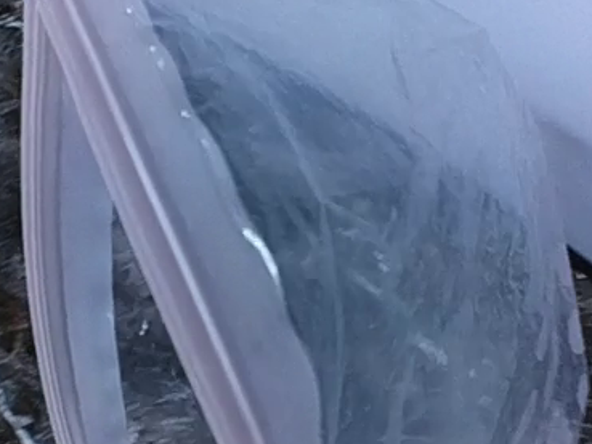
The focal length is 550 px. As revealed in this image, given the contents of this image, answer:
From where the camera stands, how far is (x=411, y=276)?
1.001ft

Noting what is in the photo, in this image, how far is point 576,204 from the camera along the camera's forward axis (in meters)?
0.424

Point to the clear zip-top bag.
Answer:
(416, 311)

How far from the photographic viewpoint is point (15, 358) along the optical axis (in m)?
0.340

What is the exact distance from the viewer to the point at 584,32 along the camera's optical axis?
0.334 m

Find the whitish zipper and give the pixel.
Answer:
(175, 263)

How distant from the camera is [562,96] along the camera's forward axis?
377 mm

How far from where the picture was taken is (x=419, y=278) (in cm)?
30.5

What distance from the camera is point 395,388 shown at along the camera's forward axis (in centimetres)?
27.8

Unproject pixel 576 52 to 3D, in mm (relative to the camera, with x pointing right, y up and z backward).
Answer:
(199, 126, -347)

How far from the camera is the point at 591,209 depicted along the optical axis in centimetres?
41.7
